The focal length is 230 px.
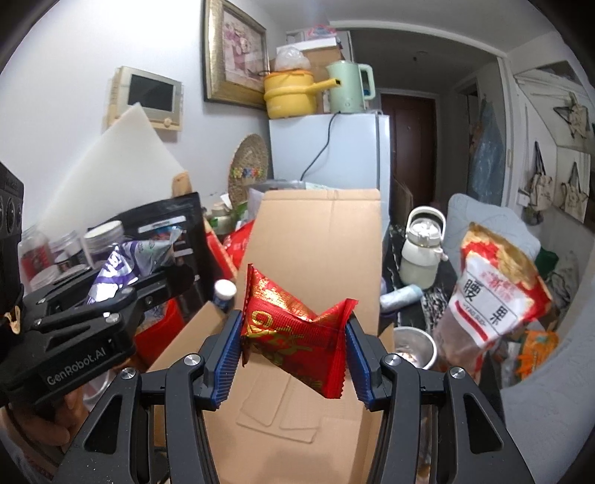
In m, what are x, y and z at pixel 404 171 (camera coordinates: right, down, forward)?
(1.769, -1.307, 3.146)

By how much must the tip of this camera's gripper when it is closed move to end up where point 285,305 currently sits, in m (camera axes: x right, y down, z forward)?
(-0.004, -0.014, -0.029)

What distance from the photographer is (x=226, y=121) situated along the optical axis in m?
0.716

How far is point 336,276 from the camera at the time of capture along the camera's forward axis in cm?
33.4

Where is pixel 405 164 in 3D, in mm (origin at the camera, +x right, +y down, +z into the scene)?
(1771, -1405, 3096)

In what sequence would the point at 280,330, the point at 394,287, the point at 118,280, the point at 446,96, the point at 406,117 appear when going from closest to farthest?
the point at 280,330, the point at 118,280, the point at 394,287, the point at 446,96, the point at 406,117

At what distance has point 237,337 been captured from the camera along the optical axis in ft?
0.315

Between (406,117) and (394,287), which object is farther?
(406,117)

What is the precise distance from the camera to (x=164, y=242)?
11.7cm

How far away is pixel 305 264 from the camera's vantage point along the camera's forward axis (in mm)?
354

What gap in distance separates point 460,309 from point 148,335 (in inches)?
16.80

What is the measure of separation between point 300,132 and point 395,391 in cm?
96.1

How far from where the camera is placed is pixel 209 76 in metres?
0.521

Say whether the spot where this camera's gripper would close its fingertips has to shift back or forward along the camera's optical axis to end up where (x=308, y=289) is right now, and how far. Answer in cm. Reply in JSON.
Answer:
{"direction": "forward", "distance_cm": 20.7}

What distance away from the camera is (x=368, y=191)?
386 mm

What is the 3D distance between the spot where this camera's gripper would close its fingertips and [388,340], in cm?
17.4

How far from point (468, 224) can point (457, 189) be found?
2541 millimetres

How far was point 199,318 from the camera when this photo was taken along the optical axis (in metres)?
0.304

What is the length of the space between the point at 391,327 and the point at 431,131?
369.3 cm

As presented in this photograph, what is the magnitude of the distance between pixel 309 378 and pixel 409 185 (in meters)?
3.806

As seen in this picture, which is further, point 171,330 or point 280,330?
point 171,330

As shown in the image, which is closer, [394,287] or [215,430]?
[215,430]

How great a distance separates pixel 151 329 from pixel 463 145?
3.293 meters

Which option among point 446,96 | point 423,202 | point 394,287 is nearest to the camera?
point 394,287

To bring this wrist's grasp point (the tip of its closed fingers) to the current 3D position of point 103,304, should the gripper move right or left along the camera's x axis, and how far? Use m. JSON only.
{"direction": "left", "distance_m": 0.091}

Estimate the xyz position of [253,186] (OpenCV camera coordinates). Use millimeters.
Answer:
(-98, -169, 550)

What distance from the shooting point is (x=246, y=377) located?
323 mm
